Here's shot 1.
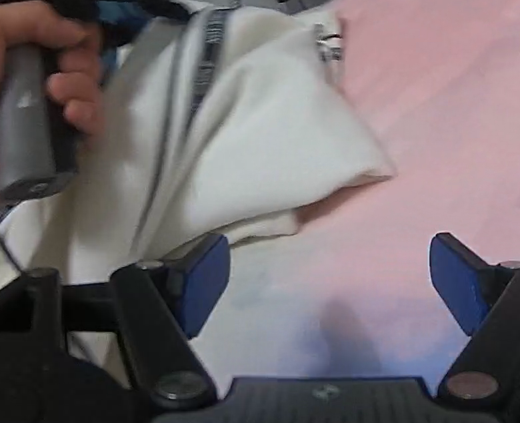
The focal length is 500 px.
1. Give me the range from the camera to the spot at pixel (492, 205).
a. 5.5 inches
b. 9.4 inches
b
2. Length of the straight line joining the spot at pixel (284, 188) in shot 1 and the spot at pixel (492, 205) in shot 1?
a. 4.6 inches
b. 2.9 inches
a
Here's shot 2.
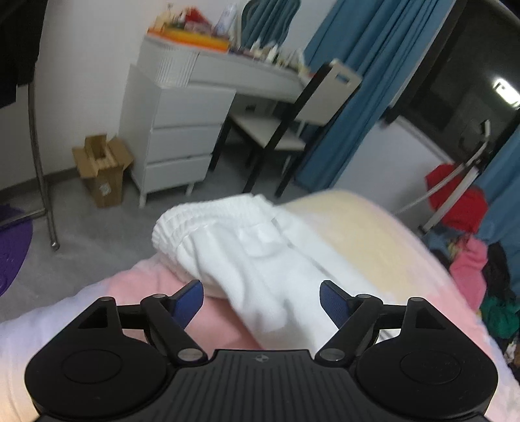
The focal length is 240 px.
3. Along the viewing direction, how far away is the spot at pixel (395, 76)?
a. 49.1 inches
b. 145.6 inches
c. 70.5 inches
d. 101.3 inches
a
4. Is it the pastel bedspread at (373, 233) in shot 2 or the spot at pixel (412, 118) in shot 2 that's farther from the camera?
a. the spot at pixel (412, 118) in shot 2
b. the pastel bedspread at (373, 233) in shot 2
a
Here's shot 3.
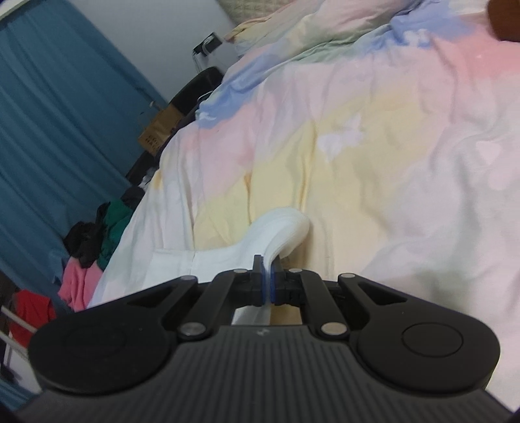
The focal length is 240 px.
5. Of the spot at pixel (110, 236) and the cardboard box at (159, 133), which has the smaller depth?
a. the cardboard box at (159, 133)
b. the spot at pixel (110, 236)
b
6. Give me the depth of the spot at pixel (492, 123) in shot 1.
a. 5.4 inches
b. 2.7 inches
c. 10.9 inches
c
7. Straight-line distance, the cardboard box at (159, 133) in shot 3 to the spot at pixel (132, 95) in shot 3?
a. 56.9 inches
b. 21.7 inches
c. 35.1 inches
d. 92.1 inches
b
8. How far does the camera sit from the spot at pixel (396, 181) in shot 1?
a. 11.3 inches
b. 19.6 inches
a
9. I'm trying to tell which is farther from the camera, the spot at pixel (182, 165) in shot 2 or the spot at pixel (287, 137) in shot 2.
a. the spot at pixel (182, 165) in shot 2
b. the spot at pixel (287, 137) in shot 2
b
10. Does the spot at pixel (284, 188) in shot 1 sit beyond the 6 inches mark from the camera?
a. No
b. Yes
b
